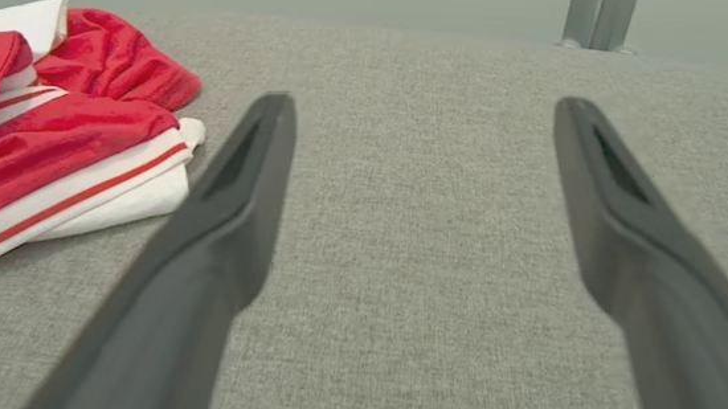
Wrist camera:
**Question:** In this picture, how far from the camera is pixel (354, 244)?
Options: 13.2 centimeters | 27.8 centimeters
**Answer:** 27.8 centimeters

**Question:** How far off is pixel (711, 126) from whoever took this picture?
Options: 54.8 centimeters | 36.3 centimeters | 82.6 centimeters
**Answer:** 36.3 centimeters

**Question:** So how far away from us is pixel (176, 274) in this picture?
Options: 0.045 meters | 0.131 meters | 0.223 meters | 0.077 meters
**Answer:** 0.077 meters

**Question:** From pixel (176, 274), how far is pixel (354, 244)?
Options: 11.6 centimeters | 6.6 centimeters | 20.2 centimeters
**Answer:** 20.2 centimeters

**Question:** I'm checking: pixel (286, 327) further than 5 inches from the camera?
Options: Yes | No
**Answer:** Yes

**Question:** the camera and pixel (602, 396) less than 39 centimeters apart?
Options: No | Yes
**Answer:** Yes

